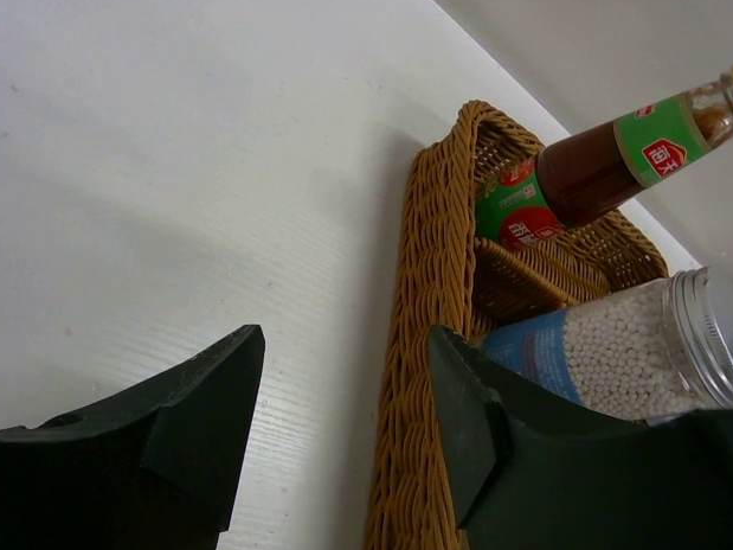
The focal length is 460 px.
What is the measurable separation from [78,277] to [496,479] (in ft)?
0.605

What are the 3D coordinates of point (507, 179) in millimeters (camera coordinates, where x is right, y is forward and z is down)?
(88, 289, -59)

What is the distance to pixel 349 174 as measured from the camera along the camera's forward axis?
308 mm

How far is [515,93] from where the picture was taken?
51.6 cm

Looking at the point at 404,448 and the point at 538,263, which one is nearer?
the point at 404,448

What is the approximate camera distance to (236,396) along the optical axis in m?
0.120

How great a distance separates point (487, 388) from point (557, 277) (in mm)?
360

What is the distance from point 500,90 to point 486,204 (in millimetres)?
257

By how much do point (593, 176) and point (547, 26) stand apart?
340 mm

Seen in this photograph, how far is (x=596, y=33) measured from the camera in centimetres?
49.9

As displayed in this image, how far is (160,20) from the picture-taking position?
0.256 meters

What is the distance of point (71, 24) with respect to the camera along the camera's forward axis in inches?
8.80

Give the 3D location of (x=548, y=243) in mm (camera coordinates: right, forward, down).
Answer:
(166, 423, -28)

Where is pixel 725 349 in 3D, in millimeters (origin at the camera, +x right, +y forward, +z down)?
(133, 171, 27)

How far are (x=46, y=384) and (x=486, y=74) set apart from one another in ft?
1.545

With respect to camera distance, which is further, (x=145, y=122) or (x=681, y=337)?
(x=145, y=122)

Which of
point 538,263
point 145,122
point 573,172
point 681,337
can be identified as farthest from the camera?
point 538,263

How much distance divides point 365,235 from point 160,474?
0.765ft

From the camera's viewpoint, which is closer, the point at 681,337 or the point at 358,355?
the point at 681,337

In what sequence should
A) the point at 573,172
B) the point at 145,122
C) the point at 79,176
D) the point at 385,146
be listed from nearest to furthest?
1. the point at 79,176
2. the point at 145,122
3. the point at 573,172
4. the point at 385,146

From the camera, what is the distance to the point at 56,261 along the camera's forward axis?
0.186 metres

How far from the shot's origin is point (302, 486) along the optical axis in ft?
0.715

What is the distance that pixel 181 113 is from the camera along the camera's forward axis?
245 mm
